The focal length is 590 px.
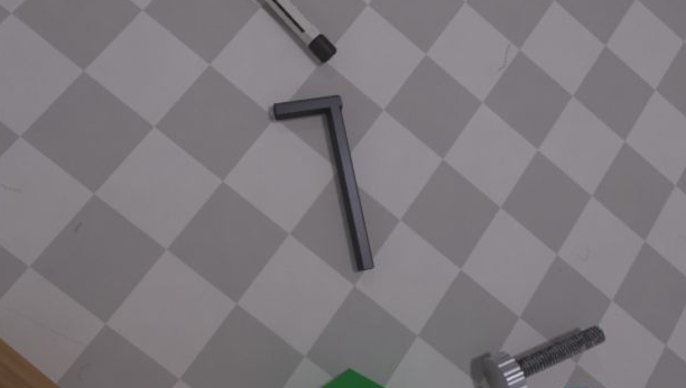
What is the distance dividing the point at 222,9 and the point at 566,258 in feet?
0.624

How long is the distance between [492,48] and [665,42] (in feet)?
0.330

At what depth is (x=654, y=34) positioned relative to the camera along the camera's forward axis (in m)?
0.308

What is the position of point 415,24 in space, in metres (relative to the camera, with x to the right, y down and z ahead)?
(0.033, -0.078, 0.270)

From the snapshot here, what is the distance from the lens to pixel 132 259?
8.81 inches

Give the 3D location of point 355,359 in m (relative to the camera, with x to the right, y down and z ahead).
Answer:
(0.005, 0.067, 0.243)

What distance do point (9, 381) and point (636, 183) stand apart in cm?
27.7

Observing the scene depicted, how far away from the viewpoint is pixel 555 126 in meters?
0.284

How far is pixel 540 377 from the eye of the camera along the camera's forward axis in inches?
10.46

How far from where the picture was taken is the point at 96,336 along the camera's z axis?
21.7cm

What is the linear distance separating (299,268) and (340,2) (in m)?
0.119

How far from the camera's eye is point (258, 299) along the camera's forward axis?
235 millimetres

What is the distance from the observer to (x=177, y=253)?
0.229 metres

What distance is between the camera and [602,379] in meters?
0.274
